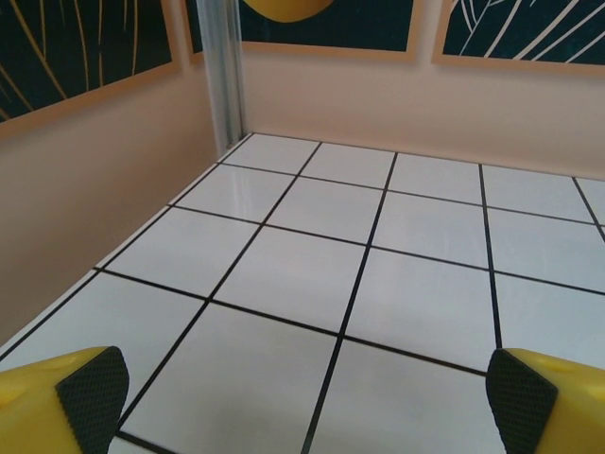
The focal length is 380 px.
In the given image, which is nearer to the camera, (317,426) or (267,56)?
(317,426)

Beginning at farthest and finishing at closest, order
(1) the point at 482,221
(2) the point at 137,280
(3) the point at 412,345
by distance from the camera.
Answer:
(1) the point at 482,221
(2) the point at 137,280
(3) the point at 412,345

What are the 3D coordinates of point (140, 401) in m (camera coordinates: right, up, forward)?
(-0.092, -0.099, 0.213)

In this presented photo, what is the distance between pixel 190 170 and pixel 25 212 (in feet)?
0.74

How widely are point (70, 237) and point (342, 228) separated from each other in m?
0.24

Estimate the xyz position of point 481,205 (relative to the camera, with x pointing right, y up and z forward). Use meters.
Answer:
(0.184, 0.024, 0.378)

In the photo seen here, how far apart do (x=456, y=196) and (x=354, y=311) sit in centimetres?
20.2

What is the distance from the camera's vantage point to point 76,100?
315mm

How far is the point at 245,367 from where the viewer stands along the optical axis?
23.1 cm

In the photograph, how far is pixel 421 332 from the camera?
0.25 metres

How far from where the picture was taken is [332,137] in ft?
1.72

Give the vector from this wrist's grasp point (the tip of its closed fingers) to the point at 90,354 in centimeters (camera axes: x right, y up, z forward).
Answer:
(-4.9, 0.6, -0.9)

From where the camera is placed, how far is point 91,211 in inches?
13.35

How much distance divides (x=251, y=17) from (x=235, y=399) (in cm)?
45.3

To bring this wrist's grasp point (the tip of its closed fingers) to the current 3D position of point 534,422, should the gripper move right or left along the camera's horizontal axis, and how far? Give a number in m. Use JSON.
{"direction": "right", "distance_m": 0.047}

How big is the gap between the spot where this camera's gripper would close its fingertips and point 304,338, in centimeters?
15.9

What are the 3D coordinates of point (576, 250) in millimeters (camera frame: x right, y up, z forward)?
(238, -18, 320)

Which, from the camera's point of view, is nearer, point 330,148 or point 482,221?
point 482,221

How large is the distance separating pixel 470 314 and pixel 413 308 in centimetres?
3.9

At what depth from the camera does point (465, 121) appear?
1.501 ft

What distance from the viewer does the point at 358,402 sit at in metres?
0.21

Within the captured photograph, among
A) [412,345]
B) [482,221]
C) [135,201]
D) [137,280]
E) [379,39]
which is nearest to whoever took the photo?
[412,345]

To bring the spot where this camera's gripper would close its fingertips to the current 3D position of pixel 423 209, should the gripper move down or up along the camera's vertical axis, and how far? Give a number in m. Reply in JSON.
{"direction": "up", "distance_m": 0.054}

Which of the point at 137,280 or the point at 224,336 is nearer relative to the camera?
the point at 224,336

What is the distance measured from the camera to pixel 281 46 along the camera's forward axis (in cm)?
48.2

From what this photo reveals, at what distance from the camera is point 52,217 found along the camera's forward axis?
30.3cm

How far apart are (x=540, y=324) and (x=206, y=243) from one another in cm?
26.6
